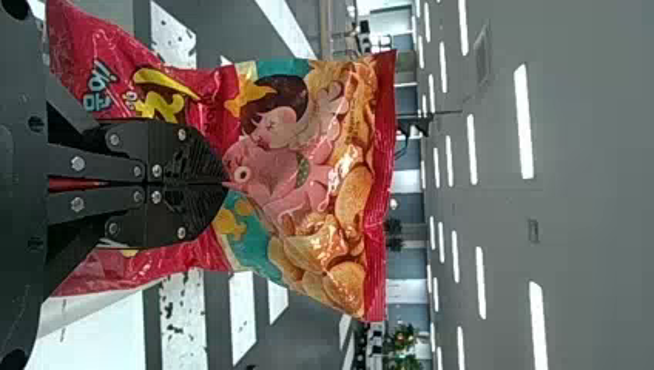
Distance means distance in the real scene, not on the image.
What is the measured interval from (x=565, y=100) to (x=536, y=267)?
1811 mm

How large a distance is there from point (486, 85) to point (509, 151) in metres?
1.364

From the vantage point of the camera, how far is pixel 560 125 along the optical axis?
9.747 feet

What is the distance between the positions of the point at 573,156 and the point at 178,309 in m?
3.177

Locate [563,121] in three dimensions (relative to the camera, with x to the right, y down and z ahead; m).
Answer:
(2.076, -0.549, 2.909)

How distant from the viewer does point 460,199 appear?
7394 mm

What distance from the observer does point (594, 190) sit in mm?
2528

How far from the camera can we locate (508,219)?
445.6 centimetres

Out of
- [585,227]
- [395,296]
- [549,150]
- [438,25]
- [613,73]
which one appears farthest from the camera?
[395,296]

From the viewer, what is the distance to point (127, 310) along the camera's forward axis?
1.761ft

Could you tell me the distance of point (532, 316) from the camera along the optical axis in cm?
369.4

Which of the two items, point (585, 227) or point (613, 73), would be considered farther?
point (585, 227)

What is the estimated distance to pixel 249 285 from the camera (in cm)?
271.7

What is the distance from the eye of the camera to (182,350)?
184.1 cm

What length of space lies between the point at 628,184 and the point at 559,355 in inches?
78.08

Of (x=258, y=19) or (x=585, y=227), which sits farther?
(x=258, y=19)

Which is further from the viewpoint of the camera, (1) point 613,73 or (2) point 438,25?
(2) point 438,25

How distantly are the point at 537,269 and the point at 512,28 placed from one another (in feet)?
9.215

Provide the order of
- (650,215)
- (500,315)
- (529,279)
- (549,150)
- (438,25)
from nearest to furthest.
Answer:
(650,215), (549,150), (529,279), (500,315), (438,25)

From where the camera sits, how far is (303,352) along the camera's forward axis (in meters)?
4.114

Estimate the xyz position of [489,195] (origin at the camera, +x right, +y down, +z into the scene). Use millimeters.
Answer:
(2553, 183, 5235)

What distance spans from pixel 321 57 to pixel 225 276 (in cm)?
509.3

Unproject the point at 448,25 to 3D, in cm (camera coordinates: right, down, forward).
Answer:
(277.0, -362.9, 761.8)
